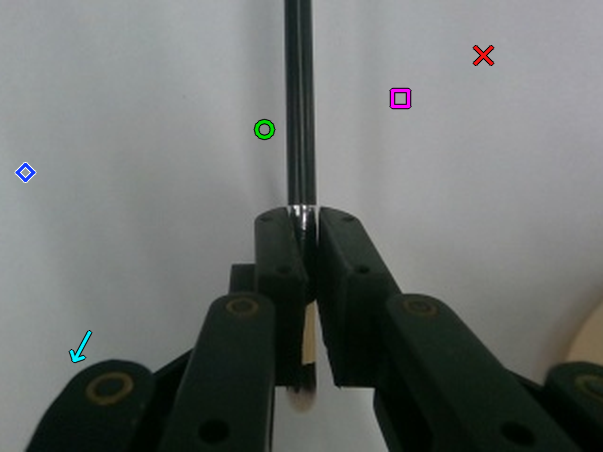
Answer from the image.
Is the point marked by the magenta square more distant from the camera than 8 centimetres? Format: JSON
{"answer": true}
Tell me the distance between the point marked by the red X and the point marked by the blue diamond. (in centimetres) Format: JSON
{"answer_cm": 16.9}
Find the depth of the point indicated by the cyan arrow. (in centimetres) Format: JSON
{"answer_cm": 13.8}
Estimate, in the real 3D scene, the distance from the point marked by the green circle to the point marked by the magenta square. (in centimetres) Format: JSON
{"answer_cm": 4.8}
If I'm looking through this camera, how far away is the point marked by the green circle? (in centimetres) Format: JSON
{"answer_cm": 14.4}
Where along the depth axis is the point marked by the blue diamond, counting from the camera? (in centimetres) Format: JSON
{"answer_cm": 14.2}
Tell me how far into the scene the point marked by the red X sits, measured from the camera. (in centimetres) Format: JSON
{"answer_cm": 14.7}
